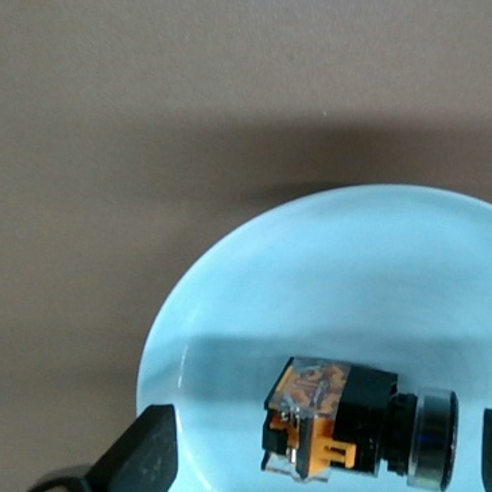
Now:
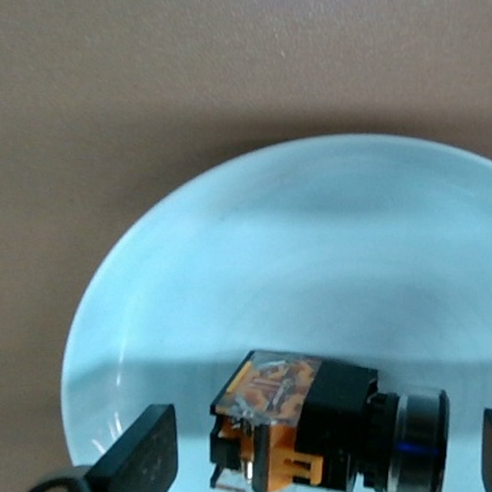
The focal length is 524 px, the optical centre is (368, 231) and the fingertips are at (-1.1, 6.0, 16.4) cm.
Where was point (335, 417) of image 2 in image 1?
[366, 413]
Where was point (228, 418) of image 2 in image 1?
[278, 412]
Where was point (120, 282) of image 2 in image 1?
[189, 296]
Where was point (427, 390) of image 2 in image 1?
[440, 391]
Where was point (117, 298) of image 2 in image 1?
[185, 310]
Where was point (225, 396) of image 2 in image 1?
[275, 395]
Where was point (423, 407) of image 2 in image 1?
[437, 406]
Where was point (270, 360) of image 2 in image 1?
[307, 365]
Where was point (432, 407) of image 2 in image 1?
[444, 406]
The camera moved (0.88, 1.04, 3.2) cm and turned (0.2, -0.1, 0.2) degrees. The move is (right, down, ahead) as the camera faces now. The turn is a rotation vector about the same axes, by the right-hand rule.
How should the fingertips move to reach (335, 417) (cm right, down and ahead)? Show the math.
Match in image 1: (366, 413)
Lens distortion: small
Without the rotation = (366, 413) rotated by (-0.2, 0.1, -0.2) degrees = (368, 415)
Shift in x = 368 - 335 = 33 px
Pixels from centre = 368 - 368 = 0 px
Depth = (focal length × move right - pixels from centre × move ahead) / shift = (524 × 0.88 - 0 × 3.2) / 33 = (461.12 - 0) / 33 = 461.12 / 33 = 14.0 cm
Right of the camera = (x - centre x) × depth / focal length = (335 - 368) × 14.0 / 524 = -0.9 cm
Down from the camera = (y - centre y) × depth / focal length = (417 - 231) × 14.0 / 524 = 5.0 cm
From the fingertips = (right, down, depth) - fingertips = (-0.9, 5.0, 14.0) - (-1.1, 6.0, 16.4) = (0.2, -1.0, -2.4) cm
If I closed now, would that point be between the fingertips? maybe
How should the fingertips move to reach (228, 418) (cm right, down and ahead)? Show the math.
Match in image 1: (278, 412)
Lens distortion: small
Without the rotation = (278, 412) rotated by (-0.2, 0.1, -0.2) degrees = (279, 414)
Shift in x = 279 - 228 = 51 px
Pixels from centre = 279 - 368 = -89 px
Depth = (focal length × move right - pixels from centre × move ahead) / shift = (524 × 0.88 - (-89) × 3.2) / 51 = (461.12 - (-284.8)) / 51 = 745.92 / 51 = 14.6 cm
Right of the camera = (x - centre x) × depth / focal length = (228 - 368) × 14.6 / 524 = -3.9 cm
Down from the camera = (y - centre y) × depth / focal length = (418 - 231) × 14.6 / 524 = 5.2 cm
From the fingertips = (right, down, depth) - fingertips = (-3.9, 5.2, 14.6) - (-1.1, 6.0, 16.4) = (-2.8, -0.8, -1.8) cm
If I closed now, would that point be between the fingertips? maybe
